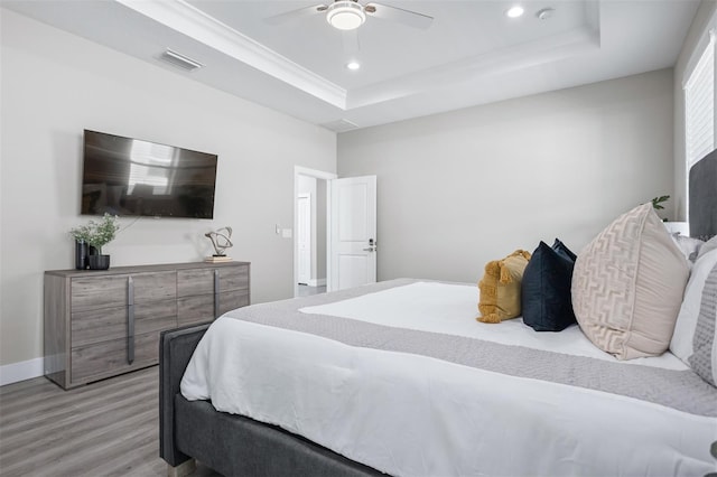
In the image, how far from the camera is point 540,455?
2.84ft

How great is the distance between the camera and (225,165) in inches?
173

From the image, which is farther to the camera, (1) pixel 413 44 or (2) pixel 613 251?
(1) pixel 413 44

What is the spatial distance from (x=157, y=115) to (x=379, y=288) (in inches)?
113

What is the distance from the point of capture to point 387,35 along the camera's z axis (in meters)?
3.47

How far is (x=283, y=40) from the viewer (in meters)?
3.56

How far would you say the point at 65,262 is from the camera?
122 inches

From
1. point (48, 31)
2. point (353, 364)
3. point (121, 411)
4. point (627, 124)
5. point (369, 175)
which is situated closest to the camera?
point (353, 364)

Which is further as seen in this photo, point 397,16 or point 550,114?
point 550,114

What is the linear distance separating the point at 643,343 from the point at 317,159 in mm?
5033

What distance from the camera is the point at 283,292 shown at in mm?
5156

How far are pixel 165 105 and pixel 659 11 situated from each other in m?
4.30

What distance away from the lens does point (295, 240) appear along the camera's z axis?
5.30 m

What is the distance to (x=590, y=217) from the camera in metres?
4.11

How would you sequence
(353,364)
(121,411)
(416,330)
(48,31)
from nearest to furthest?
(353,364)
(416,330)
(121,411)
(48,31)

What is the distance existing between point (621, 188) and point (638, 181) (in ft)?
0.50

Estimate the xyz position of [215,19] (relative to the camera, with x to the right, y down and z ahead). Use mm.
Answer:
(-1212, -1858, 3215)

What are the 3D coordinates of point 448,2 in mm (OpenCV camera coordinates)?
(717, -1875, 3014)

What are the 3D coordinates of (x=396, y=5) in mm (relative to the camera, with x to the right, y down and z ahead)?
(305, -1896, 3076)

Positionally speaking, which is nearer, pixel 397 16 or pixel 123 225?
pixel 397 16

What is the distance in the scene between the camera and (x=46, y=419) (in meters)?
2.25

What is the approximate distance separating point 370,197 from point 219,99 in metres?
2.39

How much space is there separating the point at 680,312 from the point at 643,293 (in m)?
0.10
